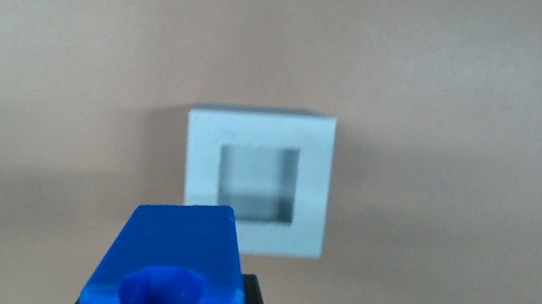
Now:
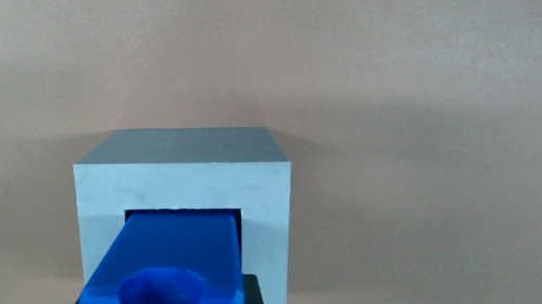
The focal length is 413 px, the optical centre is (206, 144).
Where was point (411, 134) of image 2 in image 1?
[410, 121]
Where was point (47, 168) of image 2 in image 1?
[139, 144]
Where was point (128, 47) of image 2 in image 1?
[204, 55]
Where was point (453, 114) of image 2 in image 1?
[440, 106]
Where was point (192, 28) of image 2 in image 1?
[251, 42]
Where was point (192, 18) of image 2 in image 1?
[251, 35]
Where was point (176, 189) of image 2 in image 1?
[256, 143]
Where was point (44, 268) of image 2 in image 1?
hidden
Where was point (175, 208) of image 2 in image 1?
[253, 159]
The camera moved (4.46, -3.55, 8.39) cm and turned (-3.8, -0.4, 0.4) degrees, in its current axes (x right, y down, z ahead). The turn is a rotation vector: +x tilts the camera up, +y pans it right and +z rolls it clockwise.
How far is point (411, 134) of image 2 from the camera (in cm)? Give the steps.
Match in image 1: (410, 121)
Lens distortion: small
With the camera's turn undone = (410, 121) rotated by (3.8, 0.4, -0.4) degrees = (415, 92)
Shift in y = 92 - 134 = -42 px
Pixels from centre = 92 - 144 = -52 px
Depth = (focal length * move down - pixels from centre * move ahead) / shift = (413 * (-3.55) - (-52) * 8.39) / (-42) = (-1466.15 - (-436.28)) / (-42) = -1029.87 / (-42) = 24.5 cm
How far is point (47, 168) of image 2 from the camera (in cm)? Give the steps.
Match in image 1: (139, 144)
Lens distortion: small
With the camera's turn undone = (139, 144) rotated by (3.8, 0.4, -0.4) degrees = (142, 117)
Shift in x = 142 - 47 = 95 px
Pixels from centre = 142 - 206 = -64 px
Depth = (focal length * move right - pixels from centre * move ahead) / shift = (413 * 4.46 - (-64) * 8.39) / 95 = (1841.98 - (-536.96)) / 95 = 2378.94 / 95 = 25.0 cm
